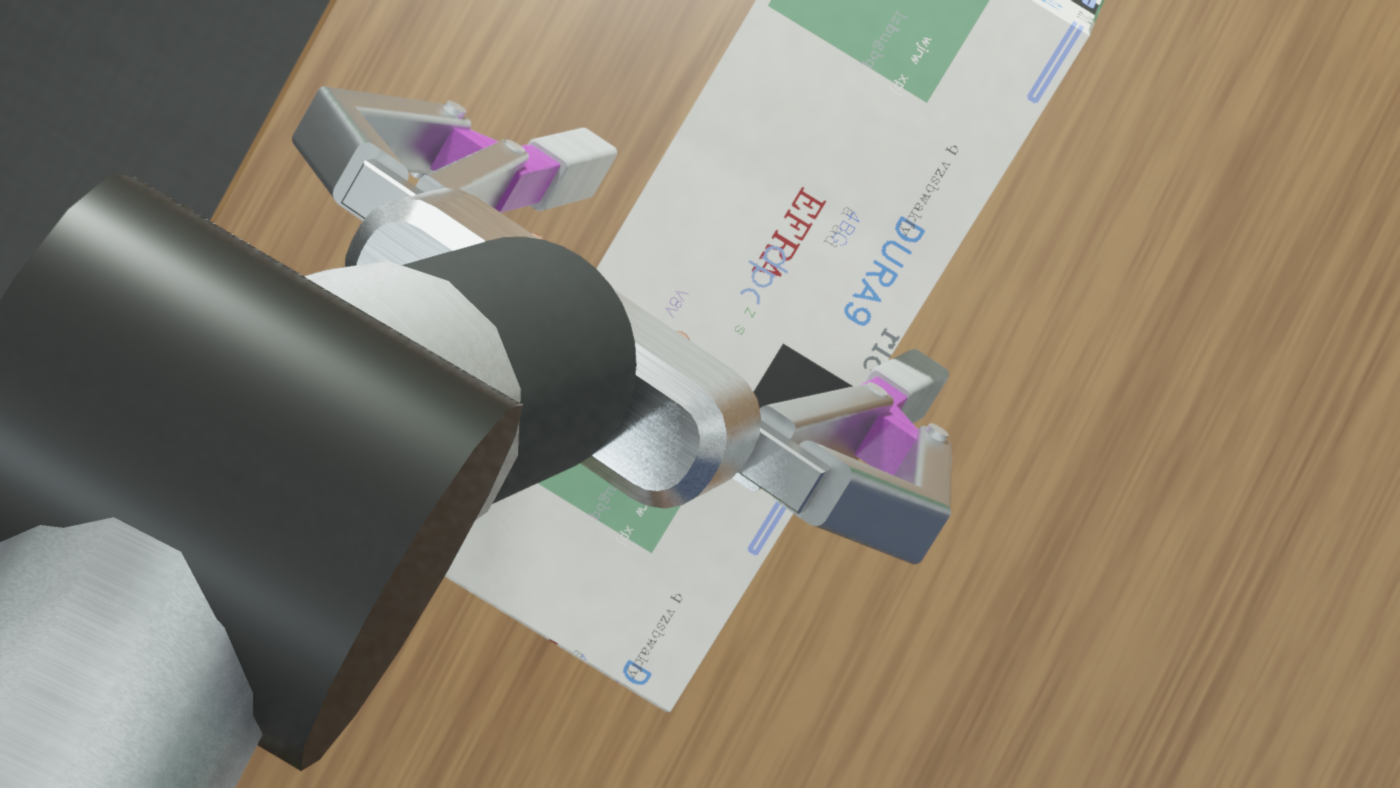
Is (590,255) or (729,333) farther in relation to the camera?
(590,255)

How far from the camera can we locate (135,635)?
0.62m

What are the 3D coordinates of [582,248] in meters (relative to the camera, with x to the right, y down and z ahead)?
(-0.034, -0.042, 1.233)

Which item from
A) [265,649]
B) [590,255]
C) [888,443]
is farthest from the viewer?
[590,255]

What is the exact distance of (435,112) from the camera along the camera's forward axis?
879mm

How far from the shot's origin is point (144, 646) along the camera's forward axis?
2.036ft

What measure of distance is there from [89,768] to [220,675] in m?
0.03

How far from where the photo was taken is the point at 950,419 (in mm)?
1226

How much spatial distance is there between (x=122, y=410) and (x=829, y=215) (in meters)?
0.30

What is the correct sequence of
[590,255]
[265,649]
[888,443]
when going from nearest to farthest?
1. [265,649]
2. [888,443]
3. [590,255]

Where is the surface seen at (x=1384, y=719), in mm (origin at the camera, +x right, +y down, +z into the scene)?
(193, 92, 1213)

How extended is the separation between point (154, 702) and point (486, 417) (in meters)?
0.07

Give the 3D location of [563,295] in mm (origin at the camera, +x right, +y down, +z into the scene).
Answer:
(-24, -17, 758)

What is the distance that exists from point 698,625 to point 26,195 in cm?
114.4

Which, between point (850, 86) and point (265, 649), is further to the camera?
point (850, 86)

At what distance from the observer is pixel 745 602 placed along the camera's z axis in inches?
47.88

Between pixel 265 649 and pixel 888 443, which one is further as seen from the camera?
pixel 888 443

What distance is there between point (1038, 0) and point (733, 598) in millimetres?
144

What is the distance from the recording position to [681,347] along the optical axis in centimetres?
80.2

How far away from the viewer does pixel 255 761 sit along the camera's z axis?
47.53 inches

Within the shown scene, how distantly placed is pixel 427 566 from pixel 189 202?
1.38m

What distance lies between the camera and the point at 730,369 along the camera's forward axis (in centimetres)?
80.7

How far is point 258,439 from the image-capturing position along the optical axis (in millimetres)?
624
